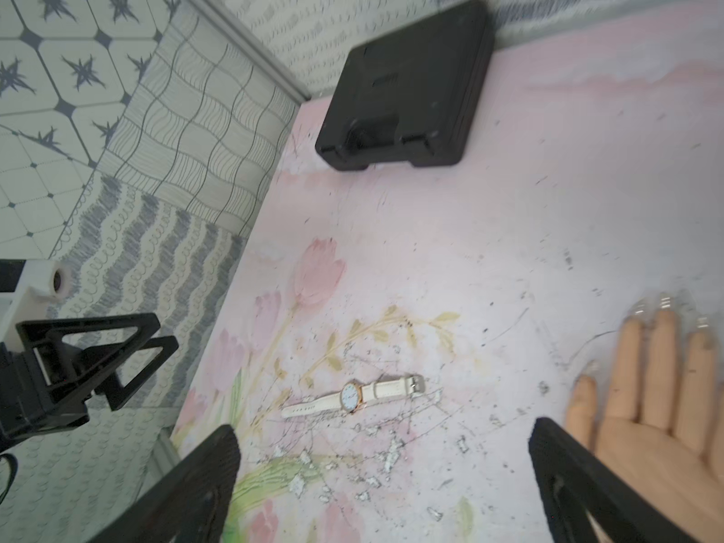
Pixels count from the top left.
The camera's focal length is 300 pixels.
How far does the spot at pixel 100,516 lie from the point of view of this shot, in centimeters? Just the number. 59.8
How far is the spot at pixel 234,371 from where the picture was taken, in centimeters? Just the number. 54.4
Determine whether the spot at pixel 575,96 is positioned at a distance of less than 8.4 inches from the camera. Nope
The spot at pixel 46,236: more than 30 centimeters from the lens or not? Yep
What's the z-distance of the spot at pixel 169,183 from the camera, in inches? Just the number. 22.7
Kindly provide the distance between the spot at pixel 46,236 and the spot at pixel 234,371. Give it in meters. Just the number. 0.332
